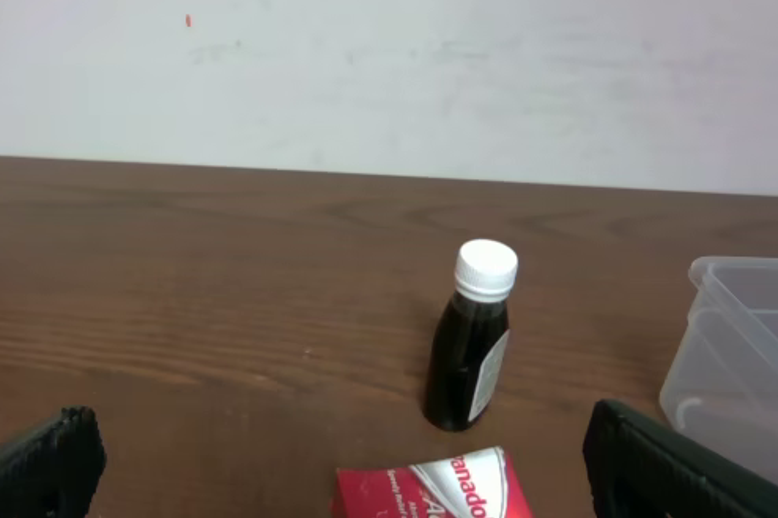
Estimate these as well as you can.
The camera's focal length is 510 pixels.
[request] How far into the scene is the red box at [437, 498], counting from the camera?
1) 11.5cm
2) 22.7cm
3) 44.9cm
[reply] 2
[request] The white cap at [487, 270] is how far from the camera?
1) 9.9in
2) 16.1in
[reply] 1
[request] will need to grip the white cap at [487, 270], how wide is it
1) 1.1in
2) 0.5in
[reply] 1
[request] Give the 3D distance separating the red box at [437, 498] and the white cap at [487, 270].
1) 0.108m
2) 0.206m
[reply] 1
